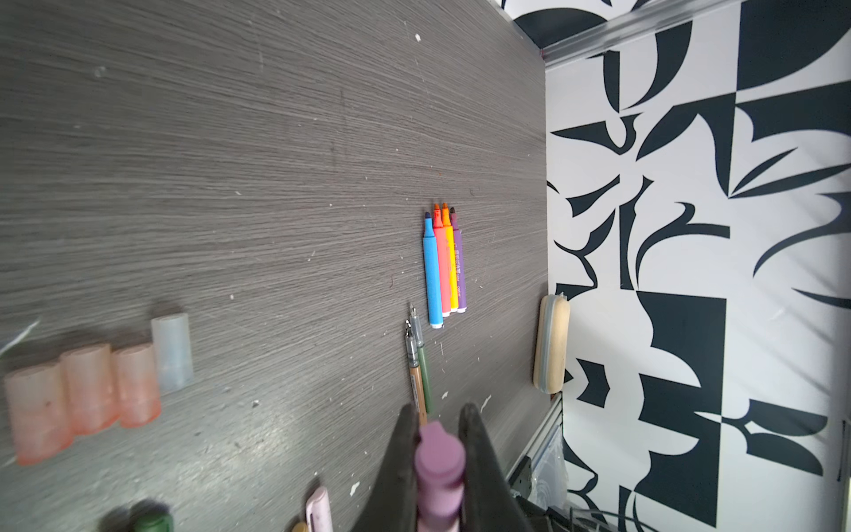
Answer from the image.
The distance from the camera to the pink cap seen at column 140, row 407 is 15.1 centimetres.
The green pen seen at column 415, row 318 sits 31.6 centimetres from the camera.
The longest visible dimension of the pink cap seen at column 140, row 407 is 3.8 centimetres.
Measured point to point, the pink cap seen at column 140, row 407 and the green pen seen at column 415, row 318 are 21.0 centimetres apart.
